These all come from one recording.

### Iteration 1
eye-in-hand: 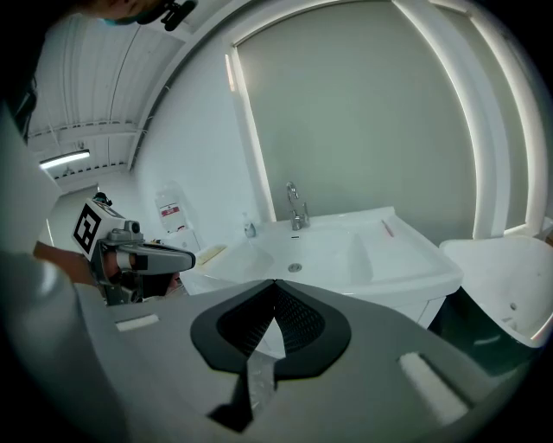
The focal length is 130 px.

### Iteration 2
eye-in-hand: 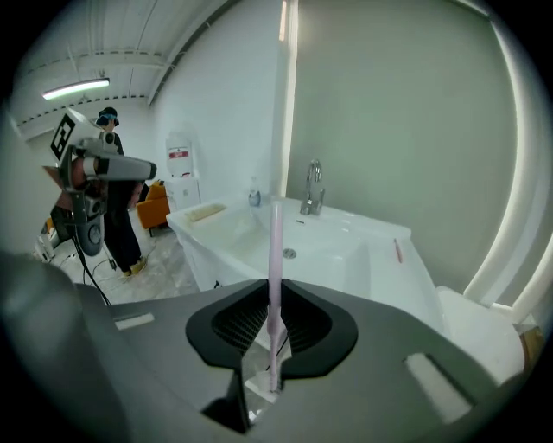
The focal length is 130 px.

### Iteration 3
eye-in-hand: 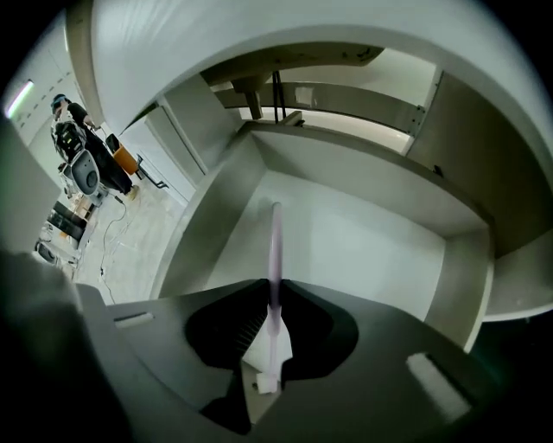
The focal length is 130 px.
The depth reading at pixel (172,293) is 8.8 cm.
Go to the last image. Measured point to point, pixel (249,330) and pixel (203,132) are 16.5 cm apart.
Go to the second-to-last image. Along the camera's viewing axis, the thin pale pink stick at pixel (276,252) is 11.3 cm out.
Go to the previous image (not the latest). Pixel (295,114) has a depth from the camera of 67.2 cm.
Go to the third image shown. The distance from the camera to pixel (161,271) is 8.2 cm.
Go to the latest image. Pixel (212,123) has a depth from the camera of 9.6 cm.
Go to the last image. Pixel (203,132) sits 9.3 cm from the camera.
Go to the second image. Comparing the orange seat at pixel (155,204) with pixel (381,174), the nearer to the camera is pixel (381,174).
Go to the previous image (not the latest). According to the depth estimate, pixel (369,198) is 60.8 cm from the camera.
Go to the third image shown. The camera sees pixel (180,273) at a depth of 9.3 cm.
